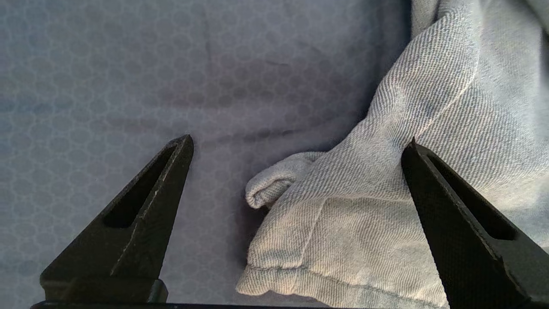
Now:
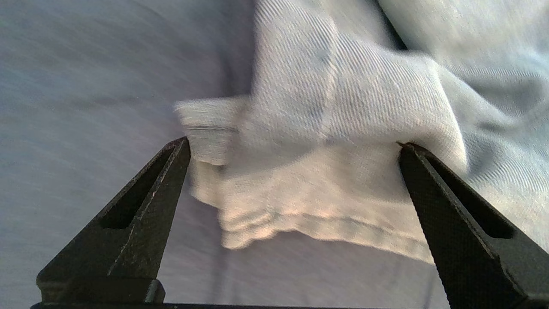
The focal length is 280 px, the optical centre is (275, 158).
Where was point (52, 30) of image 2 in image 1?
[236, 72]
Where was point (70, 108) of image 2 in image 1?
[244, 142]
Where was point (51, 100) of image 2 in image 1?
[230, 135]
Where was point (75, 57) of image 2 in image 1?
[251, 95]
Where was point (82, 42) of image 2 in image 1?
[258, 81]
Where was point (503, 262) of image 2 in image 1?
on the gripper
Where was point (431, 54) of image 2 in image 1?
out of view
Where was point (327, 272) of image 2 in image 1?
out of view
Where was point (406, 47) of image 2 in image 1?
out of view
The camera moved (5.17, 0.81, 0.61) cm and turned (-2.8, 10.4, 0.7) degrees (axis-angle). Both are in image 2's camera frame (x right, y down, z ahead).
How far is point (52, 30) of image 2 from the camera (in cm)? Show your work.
In image 1: (236, 72)
Lens distortion: small
With the camera's turn undone = (236, 72) rotated by (2.8, -10.4, -0.7) degrees = (180, 53)
Parallax in x = 180 - 52 = 128 px
Pixels from centre = 180 - 275 = -95 px
Depth = (focal length · move right - pixels from centre · move ahead) / parallax = (280 · 5.17 - (-95) · 0.61) / 128 = (1447.6 - (-57.95)) / 128 = 1505.55 / 128 = 11.8 cm
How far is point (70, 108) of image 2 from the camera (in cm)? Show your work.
In image 1: (244, 142)
Lens distortion: small
With the camera's turn undone = (244, 142) rotated by (2.8, -10.4, -0.7) degrees = (190, 128)
Parallax in x = 190 - 70 = 120 px
Pixels from centre = 190 - 275 = -85 px
Depth = (focal length · move right - pixels from centre · move ahead) / parallax = (280 · 5.17 - (-85) · 0.61) / 120 = (1447.6 - (-51.85)) / 120 = 1499.45 / 120 = 12.5 cm
